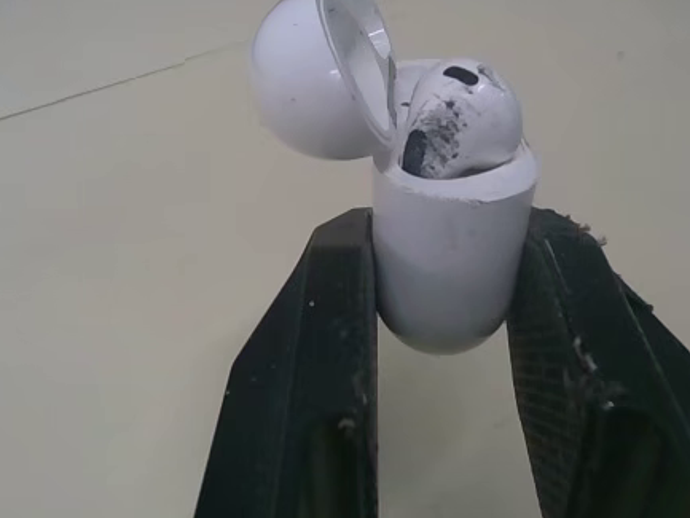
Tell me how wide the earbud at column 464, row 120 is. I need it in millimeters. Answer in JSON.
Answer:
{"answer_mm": 14}
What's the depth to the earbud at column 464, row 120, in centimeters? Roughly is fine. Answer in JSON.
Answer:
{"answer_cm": 7}
